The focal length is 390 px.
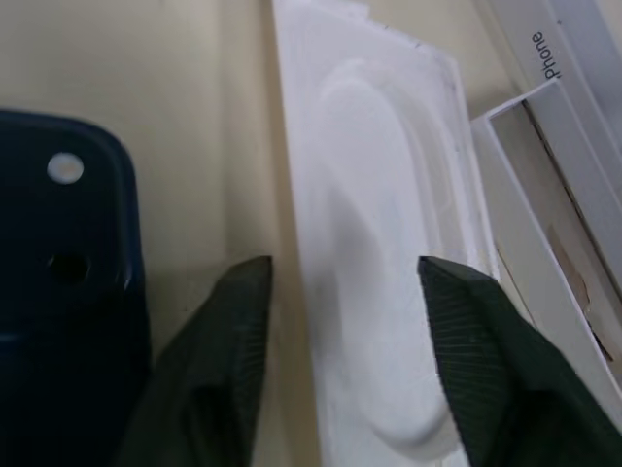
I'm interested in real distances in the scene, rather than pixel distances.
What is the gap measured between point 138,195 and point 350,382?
73 millimetres

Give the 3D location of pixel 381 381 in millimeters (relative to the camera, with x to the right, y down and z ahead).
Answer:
(21, 43, 112)

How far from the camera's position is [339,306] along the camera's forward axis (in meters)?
0.110

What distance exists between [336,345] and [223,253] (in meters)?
0.039

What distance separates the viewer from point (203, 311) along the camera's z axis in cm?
7.5

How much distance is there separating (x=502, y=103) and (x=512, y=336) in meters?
0.191

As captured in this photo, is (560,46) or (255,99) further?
(560,46)

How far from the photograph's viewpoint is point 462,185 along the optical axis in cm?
16.2

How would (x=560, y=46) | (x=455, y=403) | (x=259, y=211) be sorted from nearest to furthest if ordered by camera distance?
(x=455, y=403) < (x=259, y=211) < (x=560, y=46)

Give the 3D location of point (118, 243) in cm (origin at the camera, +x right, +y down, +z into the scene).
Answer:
(-4.0, 0.2, 8.0)

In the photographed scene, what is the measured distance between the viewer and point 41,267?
0.073 metres

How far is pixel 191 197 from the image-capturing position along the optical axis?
101 mm

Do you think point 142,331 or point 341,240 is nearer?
point 142,331

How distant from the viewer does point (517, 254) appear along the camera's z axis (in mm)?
181

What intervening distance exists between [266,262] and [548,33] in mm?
247

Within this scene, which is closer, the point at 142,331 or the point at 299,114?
the point at 142,331

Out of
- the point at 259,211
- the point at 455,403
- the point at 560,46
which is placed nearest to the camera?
the point at 455,403

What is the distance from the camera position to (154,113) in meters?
0.101

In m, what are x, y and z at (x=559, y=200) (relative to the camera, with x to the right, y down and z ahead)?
(0.145, -0.020, 0.221)

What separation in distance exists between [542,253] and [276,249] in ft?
0.443

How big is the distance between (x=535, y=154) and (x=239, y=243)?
7.78 inches

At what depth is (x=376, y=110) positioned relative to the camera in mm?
150

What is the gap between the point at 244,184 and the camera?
109 mm
